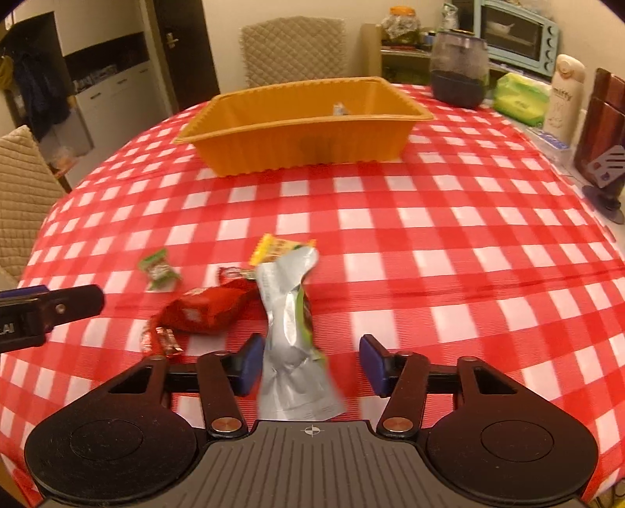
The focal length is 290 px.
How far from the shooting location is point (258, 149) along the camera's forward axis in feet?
0.948

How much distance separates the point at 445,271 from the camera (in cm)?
20.6

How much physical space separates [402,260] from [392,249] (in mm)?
14

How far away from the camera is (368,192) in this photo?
0.916 feet

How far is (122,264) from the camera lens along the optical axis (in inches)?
9.63

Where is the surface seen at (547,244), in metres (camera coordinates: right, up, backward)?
(0.229, 0.025, -0.215)

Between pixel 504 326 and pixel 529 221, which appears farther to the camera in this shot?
pixel 529 221

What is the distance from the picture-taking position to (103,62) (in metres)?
1.609

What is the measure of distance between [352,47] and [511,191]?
126.0 cm

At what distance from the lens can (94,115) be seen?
1.577 meters

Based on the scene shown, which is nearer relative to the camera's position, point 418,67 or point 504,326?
point 504,326

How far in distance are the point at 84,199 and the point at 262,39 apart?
1.011 metres

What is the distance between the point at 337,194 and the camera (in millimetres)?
281

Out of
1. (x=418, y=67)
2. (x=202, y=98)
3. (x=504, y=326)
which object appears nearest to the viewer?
(x=504, y=326)

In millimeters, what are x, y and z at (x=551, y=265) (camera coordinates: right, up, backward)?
(215, 3, -197)

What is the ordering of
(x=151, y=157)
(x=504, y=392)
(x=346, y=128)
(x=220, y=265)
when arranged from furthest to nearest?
(x=151, y=157) → (x=346, y=128) → (x=220, y=265) → (x=504, y=392)

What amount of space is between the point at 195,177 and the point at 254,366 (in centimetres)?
30.0

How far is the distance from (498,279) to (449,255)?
4.6cm

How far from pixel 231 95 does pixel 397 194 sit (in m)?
0.317

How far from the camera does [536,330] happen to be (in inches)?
6.35

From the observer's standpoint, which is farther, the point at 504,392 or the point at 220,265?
the point at 220,265

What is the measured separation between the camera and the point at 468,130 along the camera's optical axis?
1.262ft

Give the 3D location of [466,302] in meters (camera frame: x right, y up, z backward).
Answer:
(0.109, -0.023, -0.186)
